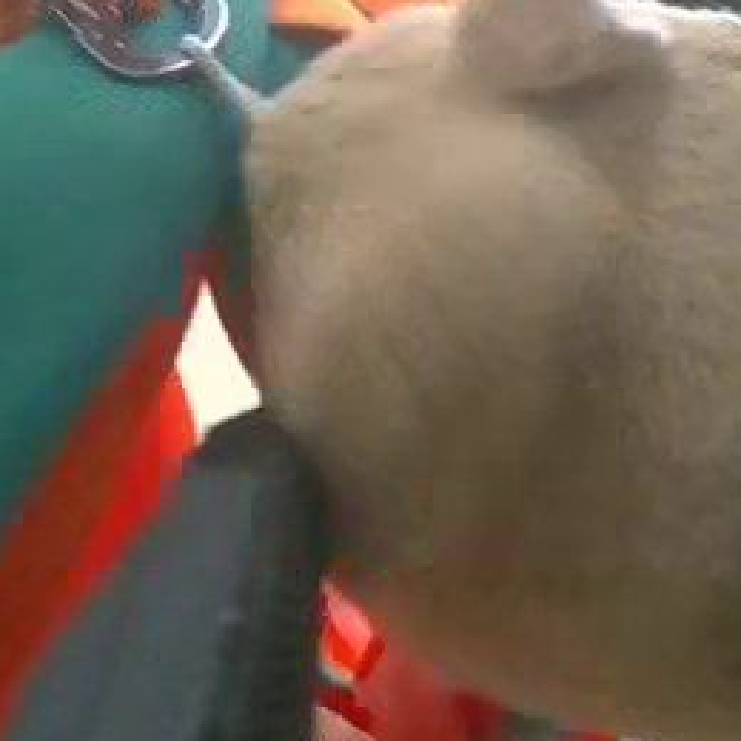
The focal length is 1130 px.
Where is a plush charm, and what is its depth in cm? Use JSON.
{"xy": [619, 431], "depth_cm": 8.9}
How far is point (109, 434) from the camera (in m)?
0.092
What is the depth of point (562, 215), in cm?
8.9
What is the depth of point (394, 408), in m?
0.088
